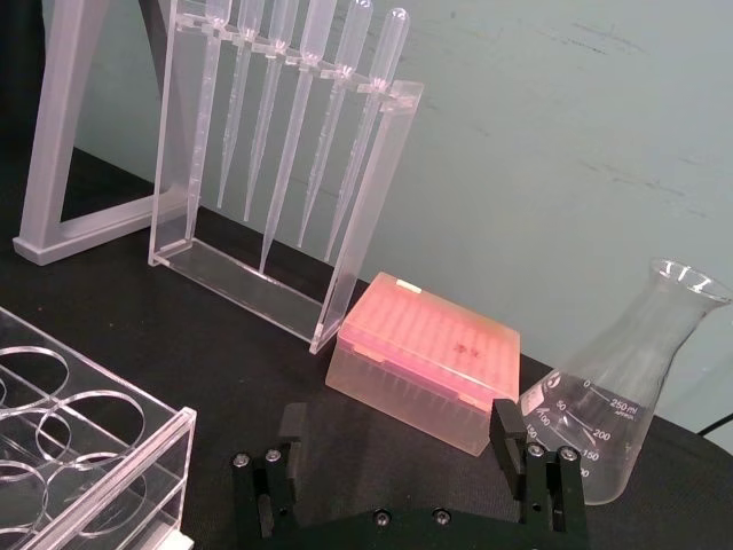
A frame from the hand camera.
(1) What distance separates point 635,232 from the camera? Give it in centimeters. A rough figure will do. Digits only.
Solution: 62
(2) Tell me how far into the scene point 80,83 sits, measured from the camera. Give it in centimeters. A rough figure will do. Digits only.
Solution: 28
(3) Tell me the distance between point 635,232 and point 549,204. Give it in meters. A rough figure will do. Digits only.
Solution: 0.12
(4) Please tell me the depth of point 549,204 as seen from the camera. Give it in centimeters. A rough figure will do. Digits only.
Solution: 64
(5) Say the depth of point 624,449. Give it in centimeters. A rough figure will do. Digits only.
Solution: 27
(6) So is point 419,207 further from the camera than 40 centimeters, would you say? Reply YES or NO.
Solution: YES
